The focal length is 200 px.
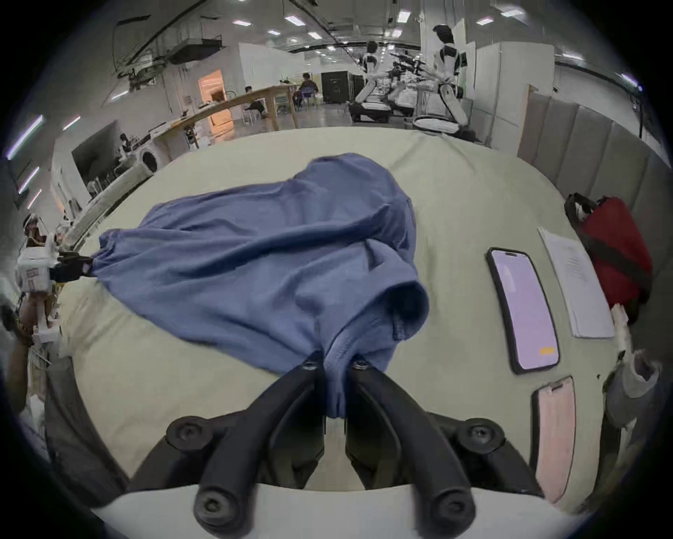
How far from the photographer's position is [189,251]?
0.216m

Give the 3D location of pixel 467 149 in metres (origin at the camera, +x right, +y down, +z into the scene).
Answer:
(0.447, -0.412, 0.503)

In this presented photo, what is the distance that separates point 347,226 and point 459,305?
13.7 cm

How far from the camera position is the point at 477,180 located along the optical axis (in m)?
0.340

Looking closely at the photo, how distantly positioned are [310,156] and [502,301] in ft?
1.615

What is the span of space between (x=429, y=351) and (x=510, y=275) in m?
0.146

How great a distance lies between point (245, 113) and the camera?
4.485 metres

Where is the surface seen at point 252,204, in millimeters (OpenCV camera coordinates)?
(-140, -109, 300)

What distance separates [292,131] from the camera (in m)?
0.741

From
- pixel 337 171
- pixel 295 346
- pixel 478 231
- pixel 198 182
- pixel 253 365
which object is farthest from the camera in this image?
pixel 198 182

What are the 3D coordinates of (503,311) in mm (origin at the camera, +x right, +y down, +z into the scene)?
(176, 44, 159)

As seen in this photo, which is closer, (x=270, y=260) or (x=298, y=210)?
(x=270, y=260)

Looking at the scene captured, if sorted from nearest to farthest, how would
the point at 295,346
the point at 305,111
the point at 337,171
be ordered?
the point at 295,346
the point at 337,171
the point at 305,111

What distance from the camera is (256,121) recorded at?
480.2cm

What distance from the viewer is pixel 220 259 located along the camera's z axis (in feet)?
0.574

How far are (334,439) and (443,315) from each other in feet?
0.466

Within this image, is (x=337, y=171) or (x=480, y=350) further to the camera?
(x=337, y=171)

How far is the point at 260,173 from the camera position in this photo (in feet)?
1.321

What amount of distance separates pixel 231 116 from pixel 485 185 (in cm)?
789.3

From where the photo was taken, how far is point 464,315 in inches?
6.50

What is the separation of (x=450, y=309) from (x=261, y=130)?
5009mm

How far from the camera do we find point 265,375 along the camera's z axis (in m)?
0.144

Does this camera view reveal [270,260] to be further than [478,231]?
No
